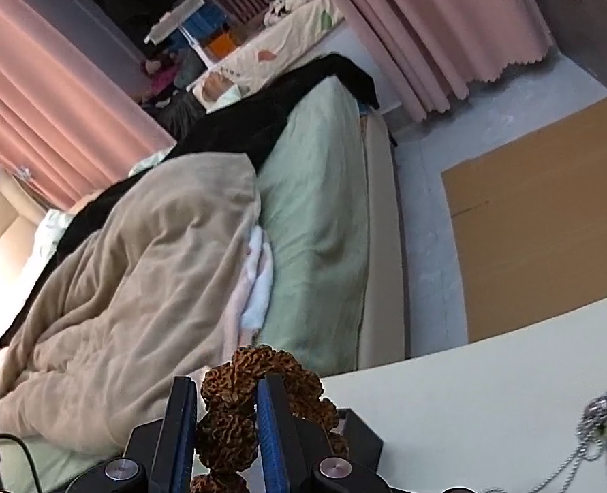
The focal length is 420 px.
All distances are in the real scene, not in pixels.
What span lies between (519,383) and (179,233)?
0.580m

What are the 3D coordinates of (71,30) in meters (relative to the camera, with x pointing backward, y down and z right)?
(-1.977, -1.334, -1.291)

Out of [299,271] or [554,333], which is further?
[299,271]

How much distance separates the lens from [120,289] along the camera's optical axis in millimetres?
727

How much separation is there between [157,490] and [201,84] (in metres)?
1.888

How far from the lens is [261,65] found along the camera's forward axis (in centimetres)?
163.4

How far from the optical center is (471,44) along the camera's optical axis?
1.352 meters

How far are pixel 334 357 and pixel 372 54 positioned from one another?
1.240 m

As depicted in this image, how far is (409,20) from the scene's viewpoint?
4.320 feet

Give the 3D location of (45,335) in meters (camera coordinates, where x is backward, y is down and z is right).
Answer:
(-0.824, 0.202, -0.591)

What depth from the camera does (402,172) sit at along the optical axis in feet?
4.897

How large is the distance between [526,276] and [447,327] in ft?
0.729

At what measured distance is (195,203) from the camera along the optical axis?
0.705 m

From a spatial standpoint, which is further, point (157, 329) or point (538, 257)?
point (538, 257)

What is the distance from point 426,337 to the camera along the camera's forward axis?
3.019 ft

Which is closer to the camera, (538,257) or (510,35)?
(538,257)

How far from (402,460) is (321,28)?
1592 millimetres

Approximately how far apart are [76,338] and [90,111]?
144.4 cm

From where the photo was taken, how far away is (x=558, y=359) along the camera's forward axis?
0.258m

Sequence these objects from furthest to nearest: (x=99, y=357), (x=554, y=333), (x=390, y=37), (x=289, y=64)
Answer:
(x=289, y=64) > (x=390, y=37) > (x=99, y=357) > (x=554, y=333)

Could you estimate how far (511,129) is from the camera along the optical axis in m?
1.247

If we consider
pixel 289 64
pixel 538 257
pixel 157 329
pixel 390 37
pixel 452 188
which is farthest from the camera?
pixel 289 64

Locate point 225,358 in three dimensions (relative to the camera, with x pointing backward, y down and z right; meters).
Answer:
(-0.483, 0.134, -0.092)
